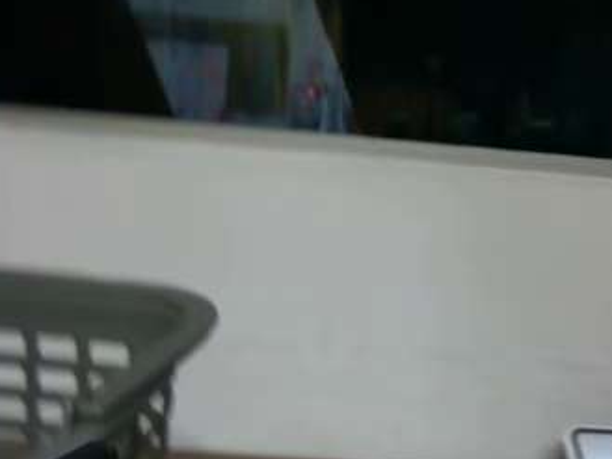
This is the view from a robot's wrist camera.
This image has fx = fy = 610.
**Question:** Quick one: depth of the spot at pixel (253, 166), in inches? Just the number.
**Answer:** 26.6

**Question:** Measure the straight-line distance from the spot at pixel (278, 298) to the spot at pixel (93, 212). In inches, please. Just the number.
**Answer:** 8.7

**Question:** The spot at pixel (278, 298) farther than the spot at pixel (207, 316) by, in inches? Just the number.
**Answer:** 13.5

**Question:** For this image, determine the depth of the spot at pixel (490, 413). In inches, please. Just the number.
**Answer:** 26.7

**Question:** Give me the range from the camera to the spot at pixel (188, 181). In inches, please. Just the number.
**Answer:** 27.1

